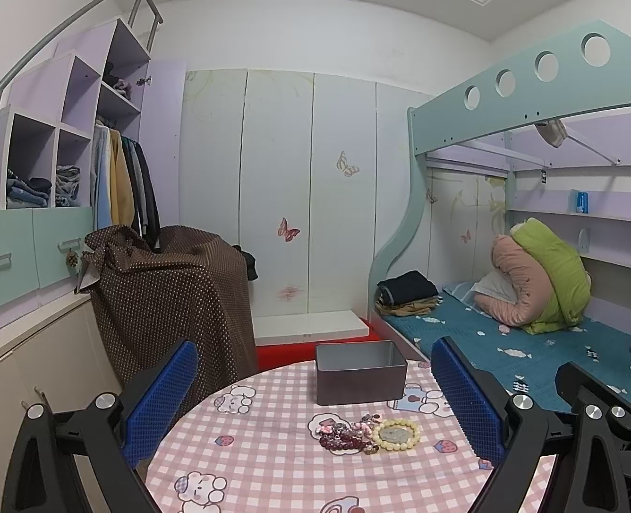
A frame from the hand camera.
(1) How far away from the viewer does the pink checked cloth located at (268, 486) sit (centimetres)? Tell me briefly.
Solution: 25.9 cm or so.
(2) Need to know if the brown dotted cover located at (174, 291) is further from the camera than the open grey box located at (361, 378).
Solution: Yes.
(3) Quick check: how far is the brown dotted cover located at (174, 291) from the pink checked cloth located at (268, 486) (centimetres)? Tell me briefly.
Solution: It comes to 71.8 cm.
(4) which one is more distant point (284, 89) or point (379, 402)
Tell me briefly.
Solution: Looks like point (284, 89).
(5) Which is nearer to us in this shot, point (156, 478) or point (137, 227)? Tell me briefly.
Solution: Point (156, 478), I think.
